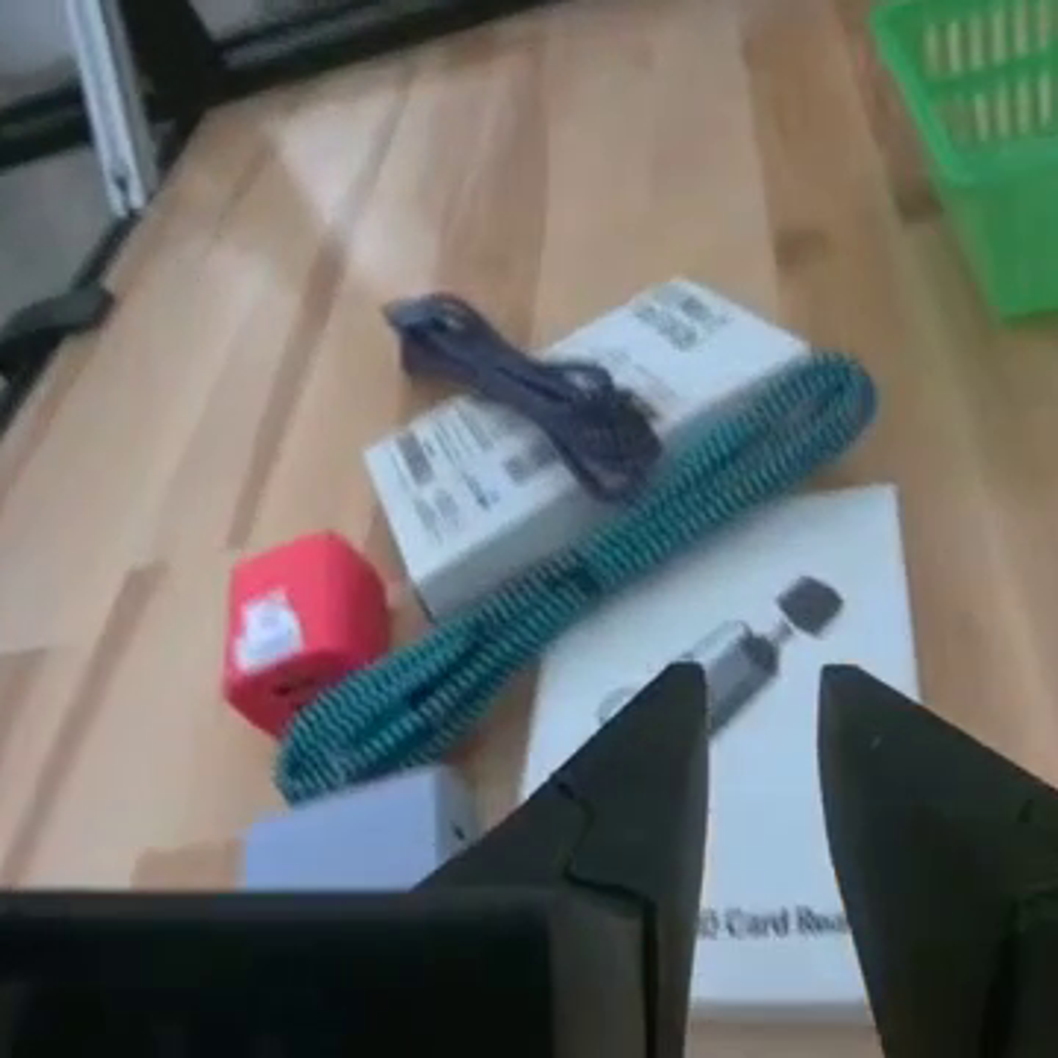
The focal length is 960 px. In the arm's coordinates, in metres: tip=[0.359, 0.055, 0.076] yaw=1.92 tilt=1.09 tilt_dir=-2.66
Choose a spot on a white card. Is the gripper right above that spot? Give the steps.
White card: pixel (742, 692)
Going straight down, the gripper lands at: (847, 956)
Error right in the picture ≈ -0.015 m
Error up in the picture ≈ 0.050 m
Picture right, in the arm's axes = (cos(yaw), sin(yaw)) = (cos(1.92), sin(1.92)) = (-0.342, 0.940)
Picture up, in the arm's axes = (-sin(yaw), cos(yaw)) = (-0.940, -0.342)
Move = error right * picture right + error up * picture up = -0.015 * (-0.342, 0.940) + 0.050 * (-0.940, -0.342) = (-0.042, -0.031) m
Goal = tip + move = (0.359, 0.055) + (-0.042, -0.031) = (0.317, 0.024) m
Length of the move = sqrt((-0.042)^2 + (-0.031)^2) = 0.052 m
Lined up (within 0.02 m)? 0.052 >= 0.02, so no
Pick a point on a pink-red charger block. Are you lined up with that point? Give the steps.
Pink-red charger block: pixel (298, 630)
Going straight down, the gripper lands at: (847, 956)
Error right in the picture ≈ -0.119 m
Error up in the picture ≈ 0.074 m
Picture right, in the arm's axes = (cos(yaw), sin(yaw)) = (cos(1.92), sin(1.92)) = (-0.342, 0.940)
Picture up, in the arm's axes = (-sin(yaw), cos(yaw)) = (-0.940, -0.342)
Move = error right * picture right + error up * picture up = -0.119 * (-0.342, 0.940) + 0.074 * (-0.940, -0.342) = (-0.029, -0.137) m
Goal = tip + move = (0.359, 0.055) + (-0.029, -0.137) = (0.330, -0.082) m
Length of the move = sqrt((-0.029)^2 + (-0.137)^2) = 0.140 m
Lined up (within 0.02 m)? 0.140 >= 0.02, so no
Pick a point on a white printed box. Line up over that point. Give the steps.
White printed box: pixel (539, 442)
Going straight down, the gripper lands at: (847, 956)
Error right in the picture ≈ -0.064 m
Error up in the picture ≈ 0.125 m
Picture right, in the arm's axes = (cos(yaw), sin(yaw)) = (cos(1.92), sin(1.92)) = (-0.342, 0.940)
Picture up, in the arm's axes = (-sin(yaw), cos(yaw)) = (-0.940, -0.342)
Move = error right * picture right + error up * picture up = -0.064 * (-0.342, 0.940) + 0.125 * (-0.940, -0.342) = (-0.096, -0.103) m
Goal = tip + move = (0.359, 0.055) + (-0.096, -0.103) = (0.263, -0.048) m
Length of the move = sqrt((-0.096)^2 + (-0.103)^2) = 0.141 m
Lined up already (within 0.02 m)? 0.141 >= 0.02, so no
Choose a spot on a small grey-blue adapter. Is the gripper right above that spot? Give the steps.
Small grey-blue adapter: pixel (345, 841)
Going straight down, the gripper lands at: (847, 956)
Error right in the picture ≈ -0.097 m
Error up in the picture ≈ 0.022 m
Picture right, in the arm's axes = (cos(yaw), sin(yaw)) = (cos(1.92), sin(1.92)) = (-0.342, 0.940)
Picture up, in the arm's axes = (-sin(yaw), cos(yaw)) = (-0.940, -0.342)
Move = error right * picture right + error up * picture up = -0.097 * (-0.342, 0.940) + 0.022 * (-0.940, -0.342) = (0.012, -0.099) m
Goal = tip + move = (0.359, 0.055) + (0.012, -0.099) = (0.371, -0.044) m
Length of the move = sqrt(0.012^2 + (-0.099)^2) = 0.100 m
Lined up (within 0.02 m)? 0.100 >= 0.02, so no
